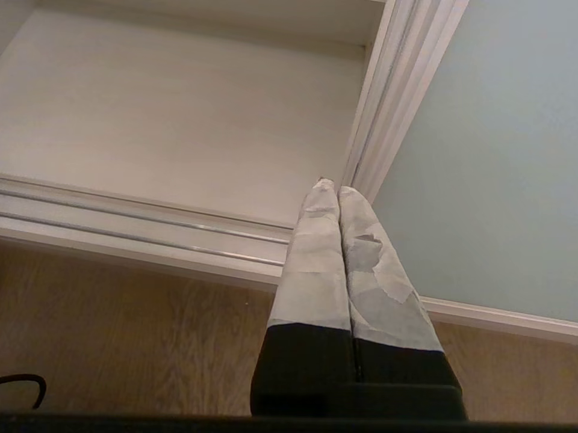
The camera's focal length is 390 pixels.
Along the camera's viewing axis, the wood floor located at (152,348) is 67 cm out.
From the viewpoint of this photo, the sliding wardrobe door located at (537,162) is 31 cm away.
Of pixel (60,71) and pixel (567,377), the one nearer the lens is pixel (567,377).
Along the camera's viewing axis, pixel (353,24) is 87 cm out.
